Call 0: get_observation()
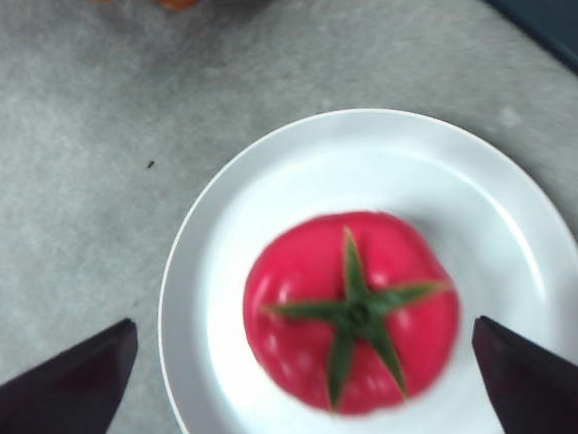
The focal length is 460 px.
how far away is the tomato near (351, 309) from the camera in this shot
About 14.8 cm
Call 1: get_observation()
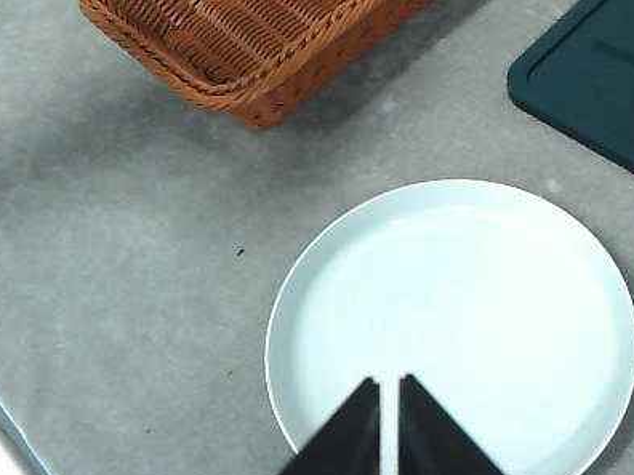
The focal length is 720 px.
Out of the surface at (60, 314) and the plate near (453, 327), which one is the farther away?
The surface at (60, 314)
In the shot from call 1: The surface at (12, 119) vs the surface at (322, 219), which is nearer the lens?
The surface at (322, 219)
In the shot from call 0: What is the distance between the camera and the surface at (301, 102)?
About 24.2 cm
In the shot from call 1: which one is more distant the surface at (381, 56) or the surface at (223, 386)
The surface at (381, 56)
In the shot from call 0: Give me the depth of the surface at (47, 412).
About 8.8 cm
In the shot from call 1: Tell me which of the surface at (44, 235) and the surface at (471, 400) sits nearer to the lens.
The surface at (471, 400)
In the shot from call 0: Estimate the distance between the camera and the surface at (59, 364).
About 9.7 cm
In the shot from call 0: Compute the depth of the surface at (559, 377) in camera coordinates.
About 8.6 cm
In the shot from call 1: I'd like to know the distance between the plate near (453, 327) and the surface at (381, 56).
About 21.3 cm
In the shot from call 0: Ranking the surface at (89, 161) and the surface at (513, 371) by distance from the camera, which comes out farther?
The surface at (89, 161)
